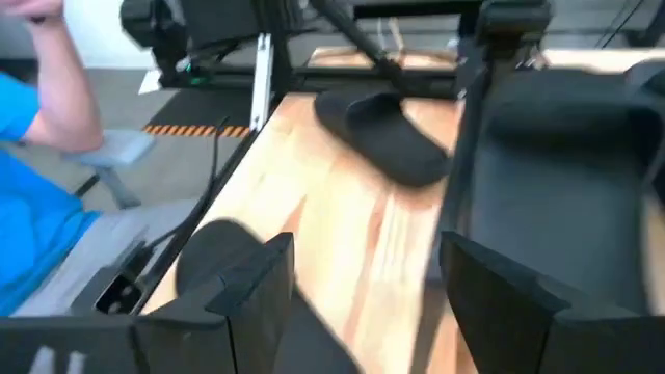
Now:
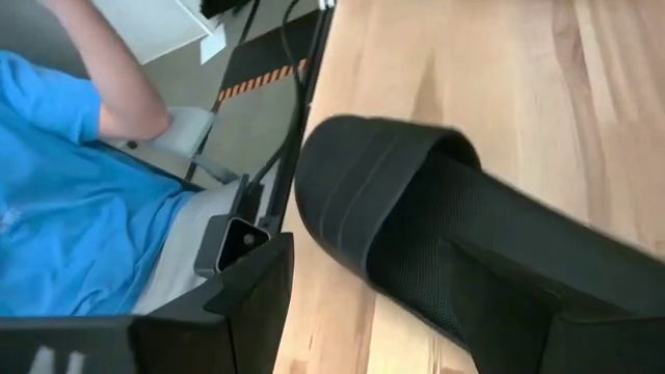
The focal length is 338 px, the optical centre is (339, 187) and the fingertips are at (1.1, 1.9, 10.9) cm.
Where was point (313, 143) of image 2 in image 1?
[202, 234]
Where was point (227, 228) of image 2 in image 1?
[112, 279]
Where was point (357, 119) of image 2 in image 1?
[237, 230]
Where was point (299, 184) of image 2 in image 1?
[181, 261]
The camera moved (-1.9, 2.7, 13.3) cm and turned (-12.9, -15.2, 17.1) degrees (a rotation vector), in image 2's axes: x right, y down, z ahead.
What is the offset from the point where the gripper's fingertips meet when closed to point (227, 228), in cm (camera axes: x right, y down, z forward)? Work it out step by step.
Match in image 1: (112, 279)
Lens distortion: small, but the shift is too small to rely on once the turn is undone
Depth ≈ 24.3 cm
Right of the camera = (x - centre x) * depth / focal length = (227 - 339) * 24.3 / 338 = -8.1 cm
Down from the camera = (y - centre y) * depth / focal length = (228 - 187) * 24.3 / 338 = 2.9 cm
From the fingertips = (right, down, depth) - fingertips = (-8.1, 2.9, 24.3) - (1.1, 1.9, 10.9) = (-9.2, 1.0, 13.4) cm
Between the fingers? no
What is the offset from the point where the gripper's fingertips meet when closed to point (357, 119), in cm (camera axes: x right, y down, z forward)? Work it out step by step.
Match in image 1: (237, 230)
Lens distortion: small
Without the rotation = (237, 230) rotated by (12.9, 15.2, -17.1) degrees = (334, 168)
Disparity in y = 168 - 119 = 49 px
Pixels from centre = 168 - 187 = -19 px
Depth = (focal length * move down - pixels from centre * move ahead) / disparity = (338 * 2.7 - (-19) * 13.3) / 49 = (912.6 - (-252.7)) / 49 = 1165.3 / 49 = 23.8 cm
Right of the camera = (x - centre x) * depth / focal length = (357 - 339) * 23.8 / 338 = 1.3 cm
Down from the camera = (y - centre y) * depth / focal length = (119 - 187) * 23.8 / 338 = -4.8 cm
From the fingertips = (right, down, depth) - fingertips = (1.3, -4.8, 23.8) - (1.1, 1.9, 10.9) = (0.2, -6.7, 12.9) cm
Between the fingers? no
